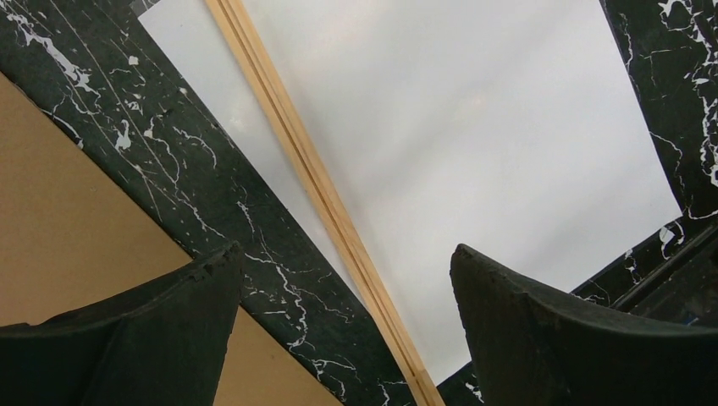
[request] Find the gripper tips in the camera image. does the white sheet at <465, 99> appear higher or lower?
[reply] higher
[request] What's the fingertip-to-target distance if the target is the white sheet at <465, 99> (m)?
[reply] 0.198 m
